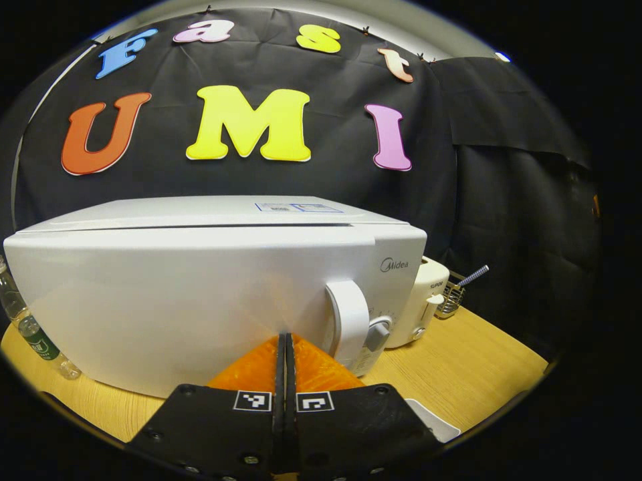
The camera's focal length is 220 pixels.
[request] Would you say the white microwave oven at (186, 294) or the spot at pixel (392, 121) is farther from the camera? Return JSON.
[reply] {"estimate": "spot at pixel (392, 121)"}
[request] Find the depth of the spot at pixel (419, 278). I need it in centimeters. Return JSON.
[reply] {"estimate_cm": 27.0}
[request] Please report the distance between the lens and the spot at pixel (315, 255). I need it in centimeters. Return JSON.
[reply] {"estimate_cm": 12.8}
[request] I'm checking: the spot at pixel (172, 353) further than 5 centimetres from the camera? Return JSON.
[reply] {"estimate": true}
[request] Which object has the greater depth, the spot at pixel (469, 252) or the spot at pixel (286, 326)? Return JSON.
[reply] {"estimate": "spot at pixel (469, 252)"}
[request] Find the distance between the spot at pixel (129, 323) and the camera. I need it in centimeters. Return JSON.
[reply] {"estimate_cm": 8.8}
